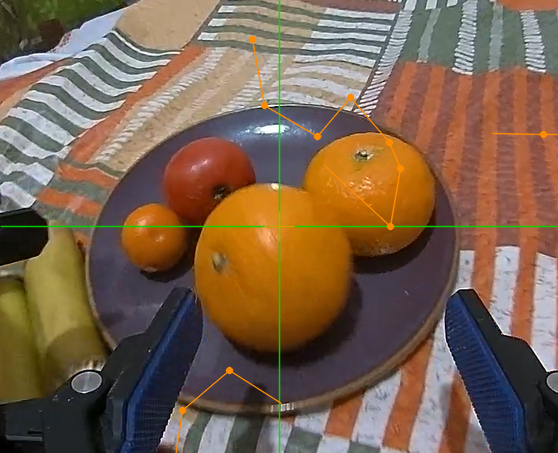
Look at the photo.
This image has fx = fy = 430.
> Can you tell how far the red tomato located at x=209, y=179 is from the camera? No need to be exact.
about 7 in
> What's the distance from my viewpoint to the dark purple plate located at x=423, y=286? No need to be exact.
about 6 in
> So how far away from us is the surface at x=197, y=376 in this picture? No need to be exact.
about 6 in
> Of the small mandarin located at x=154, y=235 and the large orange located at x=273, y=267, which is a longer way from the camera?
the small mandarin
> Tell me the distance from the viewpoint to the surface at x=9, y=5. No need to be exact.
about 38 in
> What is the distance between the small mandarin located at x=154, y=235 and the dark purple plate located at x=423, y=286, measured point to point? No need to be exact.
about 5 in
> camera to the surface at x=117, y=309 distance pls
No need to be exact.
about 7 in
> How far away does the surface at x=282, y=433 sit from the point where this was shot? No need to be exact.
about 6 in
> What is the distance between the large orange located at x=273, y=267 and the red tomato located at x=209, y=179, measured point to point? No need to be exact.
about 3 in
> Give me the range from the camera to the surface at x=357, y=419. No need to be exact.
about 6 in
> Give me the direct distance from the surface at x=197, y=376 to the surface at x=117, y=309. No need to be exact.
about 2 in
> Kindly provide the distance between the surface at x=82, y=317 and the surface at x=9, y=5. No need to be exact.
about 51 in
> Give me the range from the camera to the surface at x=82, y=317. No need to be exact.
about 7 in
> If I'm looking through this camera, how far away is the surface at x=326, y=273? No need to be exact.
about 5 in
